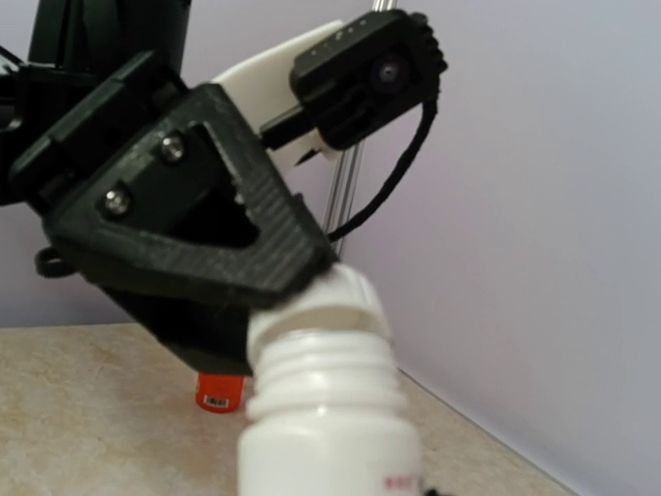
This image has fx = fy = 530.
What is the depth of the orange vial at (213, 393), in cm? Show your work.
Actual size: about 5.3 cm
Opposite edges: (196, 393), (241, 395)
Size in the image = sqrt((241 - 196)^2 + (395 - 393)^2) = 45 px
Distance from the camera = focal length * actual size / size in the image = 530 * 5.3 / 45 = 62.4 cm
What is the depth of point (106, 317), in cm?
77.8
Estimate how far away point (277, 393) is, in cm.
8.4
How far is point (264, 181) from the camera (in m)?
0.121
